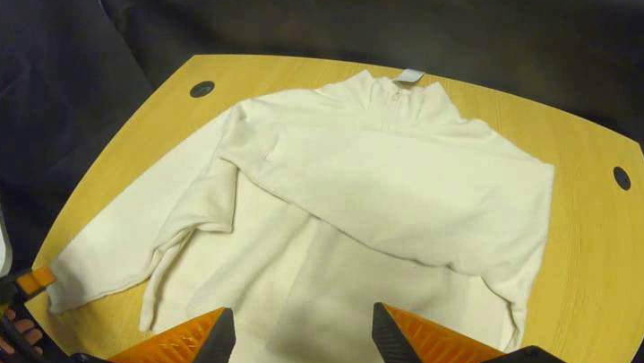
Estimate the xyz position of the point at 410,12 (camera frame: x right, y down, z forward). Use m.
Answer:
(0.150, -0.313, 0.381)

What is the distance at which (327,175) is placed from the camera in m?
0.362

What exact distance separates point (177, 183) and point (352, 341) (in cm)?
33.3

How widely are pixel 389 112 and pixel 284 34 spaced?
29.1 cm

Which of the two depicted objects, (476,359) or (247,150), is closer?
(476,359)

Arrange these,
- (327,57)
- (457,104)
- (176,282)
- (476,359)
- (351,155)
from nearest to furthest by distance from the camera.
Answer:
(476,359)
(176,282)
(351,155)
(457,104)
(327,57)

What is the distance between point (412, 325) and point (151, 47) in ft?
2.915

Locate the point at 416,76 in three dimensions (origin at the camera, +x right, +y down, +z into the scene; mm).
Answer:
(178, -219, 483)

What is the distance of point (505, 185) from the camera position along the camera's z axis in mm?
326

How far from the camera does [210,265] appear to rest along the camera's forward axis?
0.314 meters

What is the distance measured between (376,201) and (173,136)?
0.369 metres

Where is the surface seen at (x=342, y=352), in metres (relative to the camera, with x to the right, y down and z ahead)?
(0.024, 0.193, 0.241)

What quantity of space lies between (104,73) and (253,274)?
0.773 meters

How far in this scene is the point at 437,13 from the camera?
36.7cm

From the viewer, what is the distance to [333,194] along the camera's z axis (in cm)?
34.3

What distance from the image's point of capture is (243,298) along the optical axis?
272mm

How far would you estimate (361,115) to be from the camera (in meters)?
0.433

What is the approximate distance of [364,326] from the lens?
10.11 inches

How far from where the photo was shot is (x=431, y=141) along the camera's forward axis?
389 mm

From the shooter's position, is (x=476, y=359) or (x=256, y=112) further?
(x=256, y=112)

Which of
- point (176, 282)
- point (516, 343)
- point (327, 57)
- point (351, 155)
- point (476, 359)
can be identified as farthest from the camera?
point (327, 57)

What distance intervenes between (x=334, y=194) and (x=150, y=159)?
12.85 inches

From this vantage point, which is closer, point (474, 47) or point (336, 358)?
point (336, 358)
